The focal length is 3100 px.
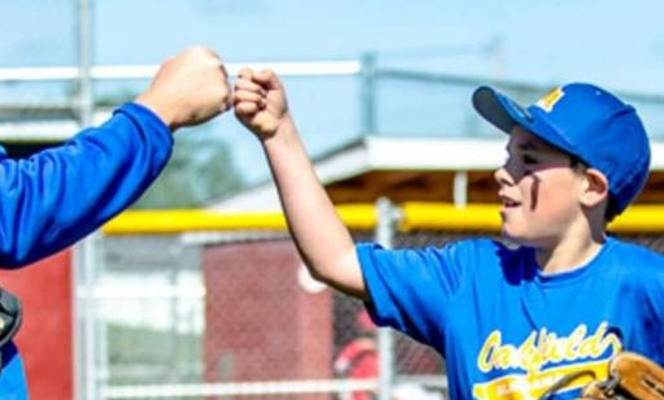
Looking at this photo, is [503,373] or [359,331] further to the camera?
[359,331]

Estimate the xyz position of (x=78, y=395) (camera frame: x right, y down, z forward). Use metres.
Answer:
(-1.28, 0.98, 15.56)

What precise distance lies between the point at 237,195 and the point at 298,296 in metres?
10.1

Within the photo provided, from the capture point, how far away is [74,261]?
51.2ft

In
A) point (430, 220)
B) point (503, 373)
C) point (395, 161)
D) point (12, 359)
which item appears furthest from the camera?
point (395, 161)

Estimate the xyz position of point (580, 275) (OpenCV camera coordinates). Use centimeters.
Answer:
(58, 18, 719)

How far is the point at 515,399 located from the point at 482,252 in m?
0.50

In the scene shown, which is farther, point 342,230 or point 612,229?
point 612,229

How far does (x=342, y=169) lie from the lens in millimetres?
24115

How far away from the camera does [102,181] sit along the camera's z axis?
5.25 meters

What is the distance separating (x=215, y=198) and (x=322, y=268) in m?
22.1

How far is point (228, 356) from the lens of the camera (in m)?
16.8

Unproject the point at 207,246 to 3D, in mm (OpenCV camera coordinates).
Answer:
(-675, 249, 16732)

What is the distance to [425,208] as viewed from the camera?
15496mm

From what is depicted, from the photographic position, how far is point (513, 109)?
7.35 m

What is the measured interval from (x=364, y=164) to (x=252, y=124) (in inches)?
654

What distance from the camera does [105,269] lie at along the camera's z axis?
16.0 meters

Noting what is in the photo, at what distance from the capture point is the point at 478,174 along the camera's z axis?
2408 centimetres

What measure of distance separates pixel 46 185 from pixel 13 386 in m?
3.31

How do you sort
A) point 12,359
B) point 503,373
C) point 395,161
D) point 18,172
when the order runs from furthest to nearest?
point 395,161 → point 12,359 → point 503,373 → point 18,172

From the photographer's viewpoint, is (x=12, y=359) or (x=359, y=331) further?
(x=359, y=331)

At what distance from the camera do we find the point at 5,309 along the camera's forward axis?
7.89 metres

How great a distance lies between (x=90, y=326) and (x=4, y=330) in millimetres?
7700
